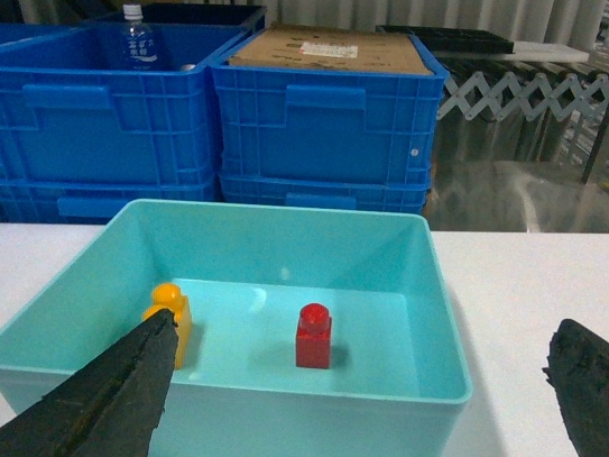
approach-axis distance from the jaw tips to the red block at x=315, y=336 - 212 mm
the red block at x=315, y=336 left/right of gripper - left
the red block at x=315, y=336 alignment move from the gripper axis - 21 mm to the left, then 207 mm down
